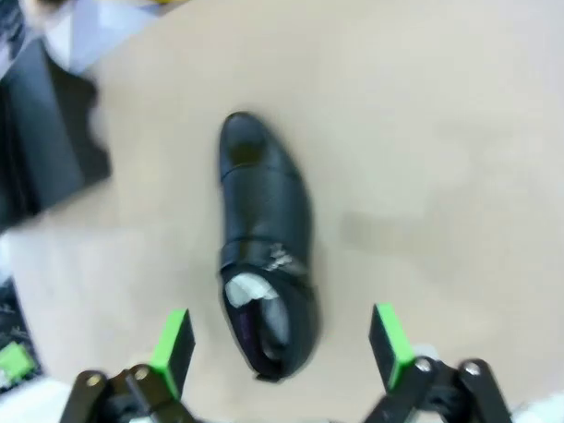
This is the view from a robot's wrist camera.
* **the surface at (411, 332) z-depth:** 330 millimeters
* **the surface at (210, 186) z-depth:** 396 millimeters
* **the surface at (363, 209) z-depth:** 337 millimeters
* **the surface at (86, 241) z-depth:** 496 millimeters
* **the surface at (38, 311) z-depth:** 600 millimeters
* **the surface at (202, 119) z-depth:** 391 millimeters
